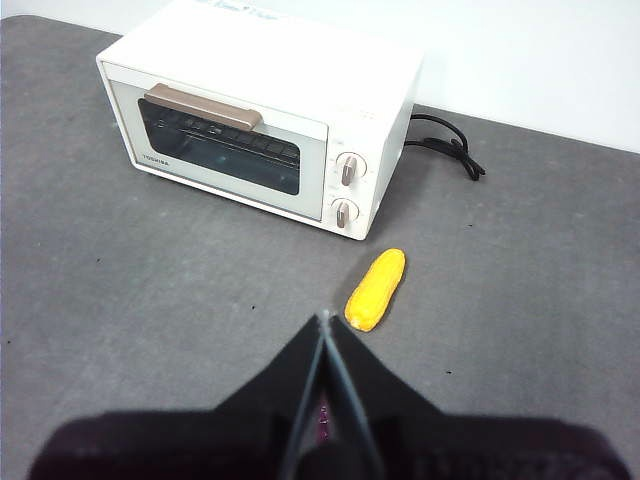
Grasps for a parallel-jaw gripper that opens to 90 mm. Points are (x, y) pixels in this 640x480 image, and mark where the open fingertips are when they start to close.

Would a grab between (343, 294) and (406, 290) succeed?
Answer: Yes

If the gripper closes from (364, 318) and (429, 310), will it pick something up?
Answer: No

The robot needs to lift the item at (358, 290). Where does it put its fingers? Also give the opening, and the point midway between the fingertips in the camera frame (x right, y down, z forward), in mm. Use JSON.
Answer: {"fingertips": [[355, 281], [397, 303]], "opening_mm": 61, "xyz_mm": [62, 70, 580]}

